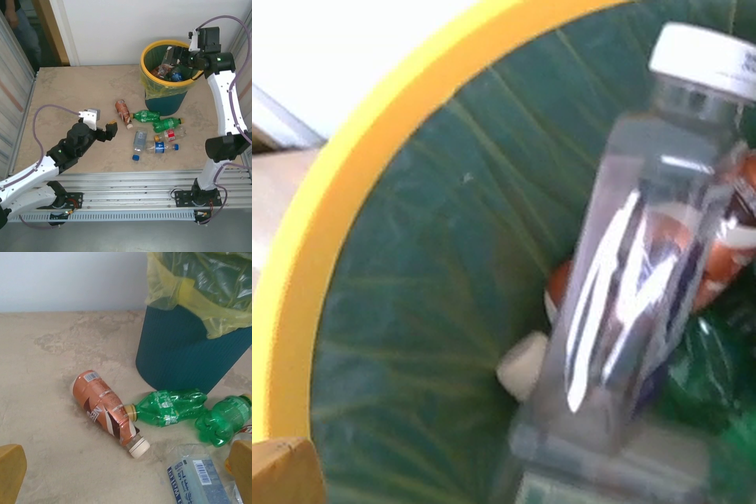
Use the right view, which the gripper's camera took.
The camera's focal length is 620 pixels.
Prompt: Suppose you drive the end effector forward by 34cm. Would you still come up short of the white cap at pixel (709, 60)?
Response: No.

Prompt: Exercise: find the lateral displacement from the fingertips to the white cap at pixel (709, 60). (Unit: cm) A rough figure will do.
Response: I'd say 4cm to the right.

